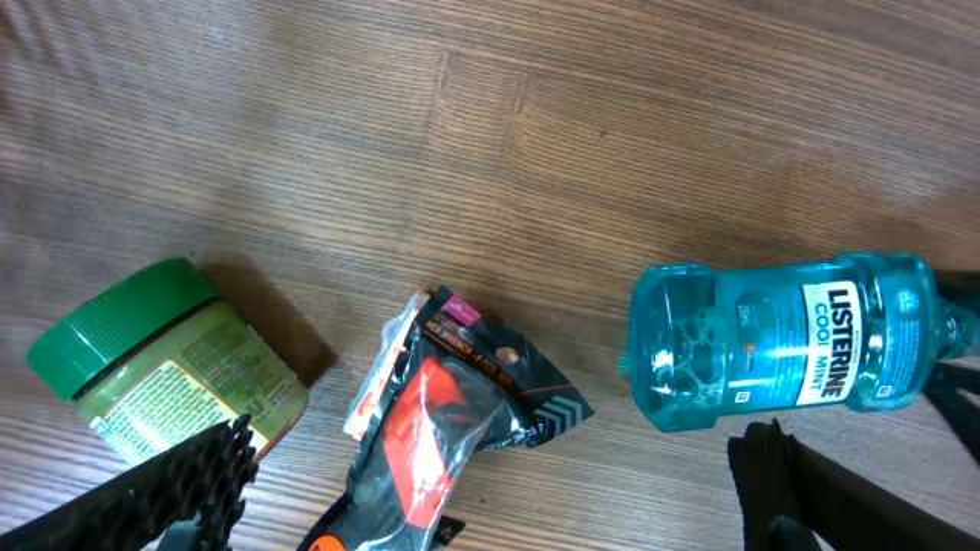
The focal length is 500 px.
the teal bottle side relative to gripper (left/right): right
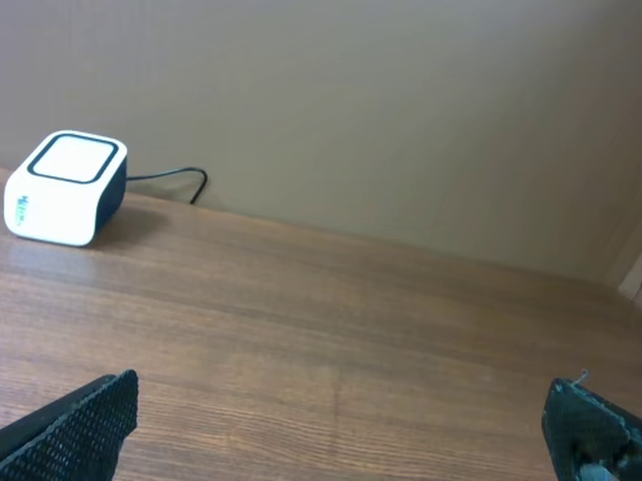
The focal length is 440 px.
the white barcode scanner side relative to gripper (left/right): left
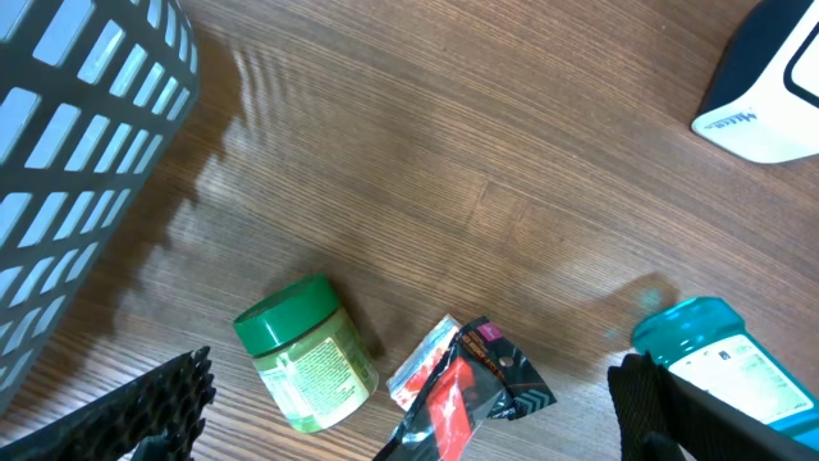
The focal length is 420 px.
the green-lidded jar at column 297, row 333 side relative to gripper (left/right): left
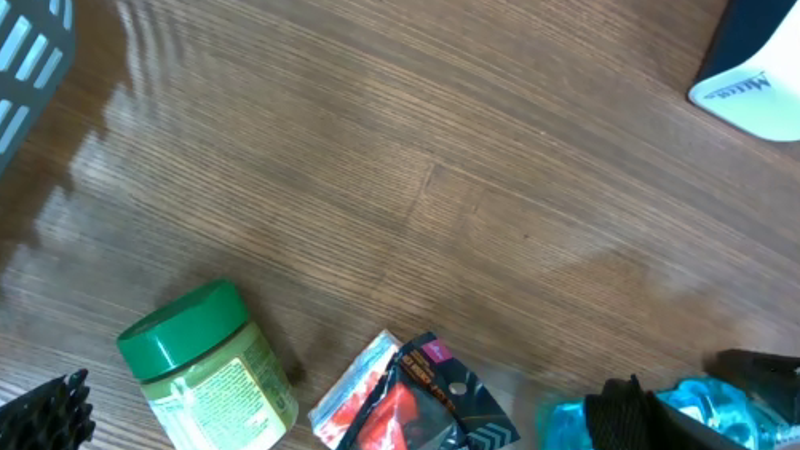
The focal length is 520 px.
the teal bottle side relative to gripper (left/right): right
